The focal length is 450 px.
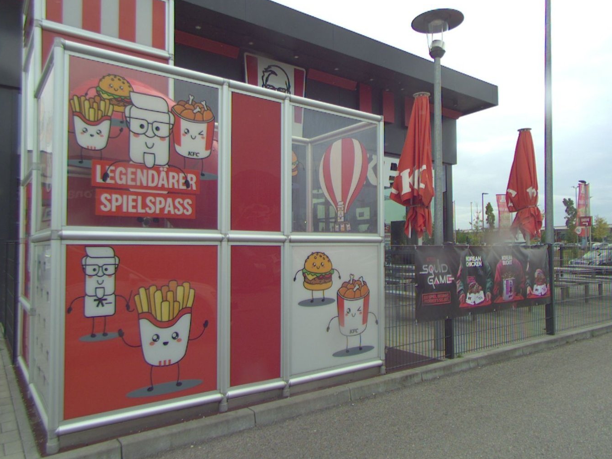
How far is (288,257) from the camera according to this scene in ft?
13.0

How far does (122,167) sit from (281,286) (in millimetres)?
1602

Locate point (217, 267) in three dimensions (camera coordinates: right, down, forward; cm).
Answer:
(-70, 29, 347)

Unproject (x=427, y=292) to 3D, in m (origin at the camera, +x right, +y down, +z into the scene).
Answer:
(1.33, 0.67, 5.01)

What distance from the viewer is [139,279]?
314 cm

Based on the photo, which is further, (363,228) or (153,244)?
(363,228)

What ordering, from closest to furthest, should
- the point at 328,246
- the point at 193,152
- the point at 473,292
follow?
the point at 193,152 < the point at 328,246 < the point at 473,292

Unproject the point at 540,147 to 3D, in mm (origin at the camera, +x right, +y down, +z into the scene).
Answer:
(3657, -1225, 7152)

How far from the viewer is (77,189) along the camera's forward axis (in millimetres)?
3949

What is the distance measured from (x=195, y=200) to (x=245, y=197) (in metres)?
0.42

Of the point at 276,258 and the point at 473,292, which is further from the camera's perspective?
the point at 473,292

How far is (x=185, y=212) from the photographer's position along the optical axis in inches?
134

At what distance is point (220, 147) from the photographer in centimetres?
354

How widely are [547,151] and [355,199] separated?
4.18 meters

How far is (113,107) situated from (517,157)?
1118 cm

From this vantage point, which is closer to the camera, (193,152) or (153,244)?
(153,244)

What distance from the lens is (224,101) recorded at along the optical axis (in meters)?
3.58

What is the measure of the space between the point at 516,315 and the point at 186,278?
6550 mm

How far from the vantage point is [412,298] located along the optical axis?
485cm

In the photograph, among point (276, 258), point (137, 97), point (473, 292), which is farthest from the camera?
point (473, 292)

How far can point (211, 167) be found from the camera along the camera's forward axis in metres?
3.71

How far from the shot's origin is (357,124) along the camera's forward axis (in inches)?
190

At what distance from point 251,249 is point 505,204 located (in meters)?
10.1
